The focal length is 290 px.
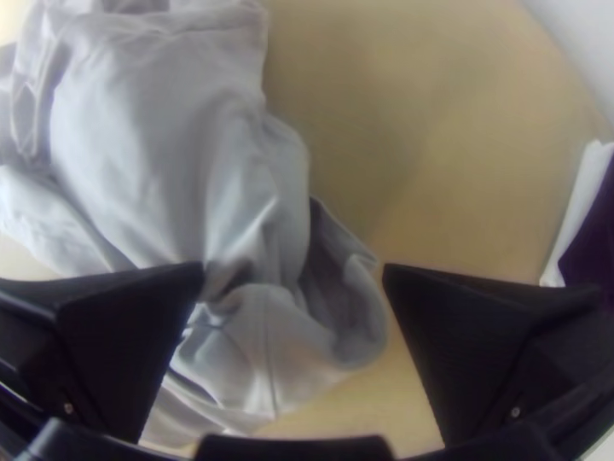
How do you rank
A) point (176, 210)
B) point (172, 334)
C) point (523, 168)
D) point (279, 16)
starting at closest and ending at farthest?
point (172, 334)
point (176, 210)
point (279, 16)
point (523, 168)

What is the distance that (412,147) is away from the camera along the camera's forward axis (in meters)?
0.19

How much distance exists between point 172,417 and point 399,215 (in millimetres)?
232

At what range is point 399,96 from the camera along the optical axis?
0.611ft

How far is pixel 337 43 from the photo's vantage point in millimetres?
178

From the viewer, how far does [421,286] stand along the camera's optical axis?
0.09 meters

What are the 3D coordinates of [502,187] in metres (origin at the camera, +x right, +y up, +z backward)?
(0.163, 0.031, -0.202)

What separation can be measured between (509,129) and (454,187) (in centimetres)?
8.4

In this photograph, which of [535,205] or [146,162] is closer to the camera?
[146,162]

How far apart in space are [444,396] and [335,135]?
0.16 m

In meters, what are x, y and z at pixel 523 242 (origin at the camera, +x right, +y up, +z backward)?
(0.193, -0.017, -0.210)

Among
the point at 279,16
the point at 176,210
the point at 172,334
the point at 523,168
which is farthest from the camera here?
the point at 523,168

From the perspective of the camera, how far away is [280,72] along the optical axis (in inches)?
6.98

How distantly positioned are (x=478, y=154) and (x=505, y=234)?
0.07 metres

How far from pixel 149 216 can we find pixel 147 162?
2.1 centimetres

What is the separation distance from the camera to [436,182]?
19.6cm

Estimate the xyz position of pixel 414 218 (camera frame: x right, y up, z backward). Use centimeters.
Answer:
(7.6, 0.7, -19.7)

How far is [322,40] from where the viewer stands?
177 millimetres

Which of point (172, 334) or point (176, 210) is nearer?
point (172, 334)

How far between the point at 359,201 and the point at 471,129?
0.363ft

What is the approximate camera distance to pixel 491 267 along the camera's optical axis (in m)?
0.21

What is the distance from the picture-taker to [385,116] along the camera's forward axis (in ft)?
0.61

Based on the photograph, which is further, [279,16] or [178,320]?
[279,16]
